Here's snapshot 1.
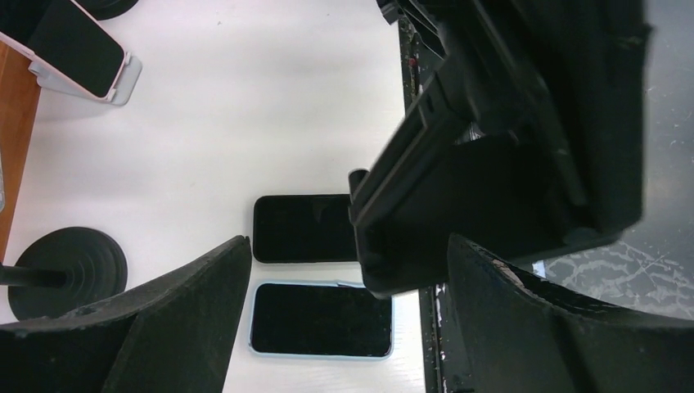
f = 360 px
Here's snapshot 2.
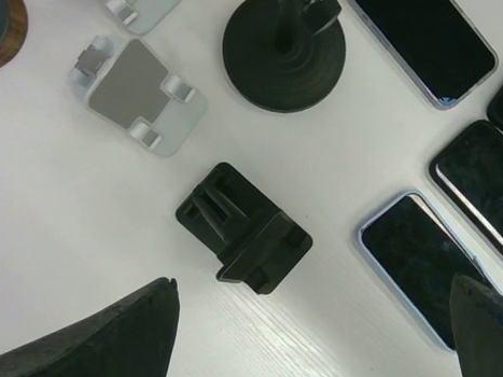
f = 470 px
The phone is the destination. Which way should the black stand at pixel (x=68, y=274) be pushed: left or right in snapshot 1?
Right
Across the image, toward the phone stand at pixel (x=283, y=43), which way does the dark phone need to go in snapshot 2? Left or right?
Left
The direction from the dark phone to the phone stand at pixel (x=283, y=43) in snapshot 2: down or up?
Up
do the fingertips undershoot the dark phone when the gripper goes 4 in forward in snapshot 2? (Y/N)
Y
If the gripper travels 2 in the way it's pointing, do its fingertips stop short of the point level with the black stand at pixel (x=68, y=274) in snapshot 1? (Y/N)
Y
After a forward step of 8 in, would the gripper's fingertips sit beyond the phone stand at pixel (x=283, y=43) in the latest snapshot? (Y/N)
N
